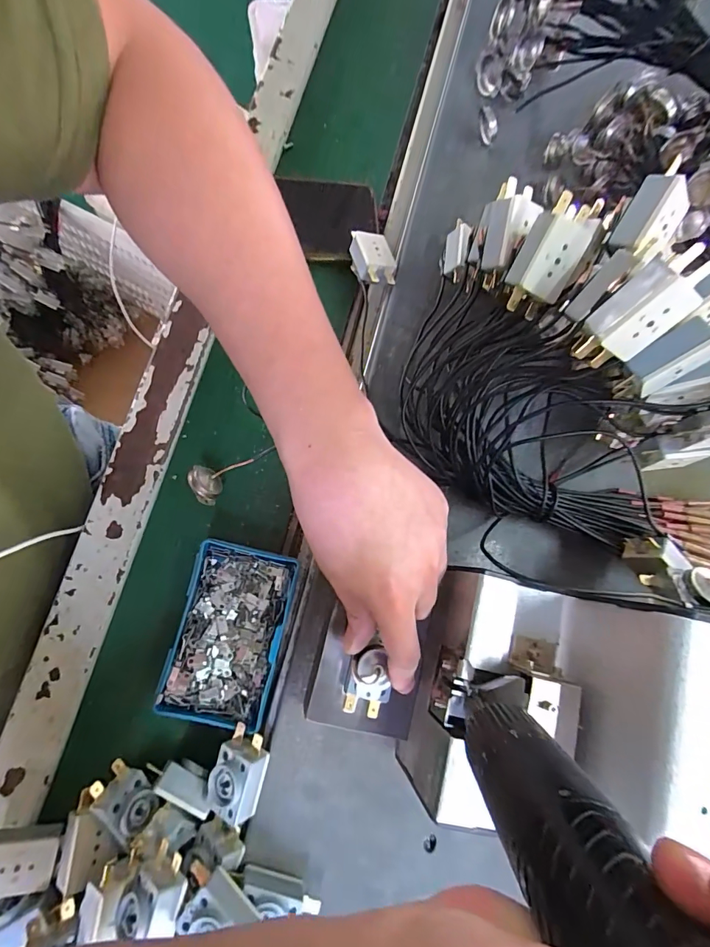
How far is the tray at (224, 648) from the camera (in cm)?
29.8
